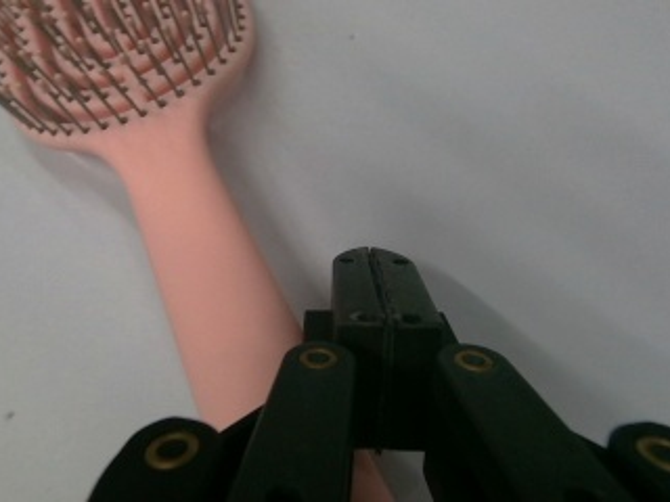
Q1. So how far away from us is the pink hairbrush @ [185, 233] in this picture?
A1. Roughly 10.2 centimetres.

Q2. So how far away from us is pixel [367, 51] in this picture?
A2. Roughly 15.5 centimetres.

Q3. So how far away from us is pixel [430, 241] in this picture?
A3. Roughly 14.0 centimetres.

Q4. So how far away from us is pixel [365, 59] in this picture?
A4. Roughly 15.4 centimetres.

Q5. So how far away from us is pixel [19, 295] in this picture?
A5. Roughly 14.4 centimetres.

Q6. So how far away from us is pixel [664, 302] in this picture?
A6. Roughly 13.2 centimetres.

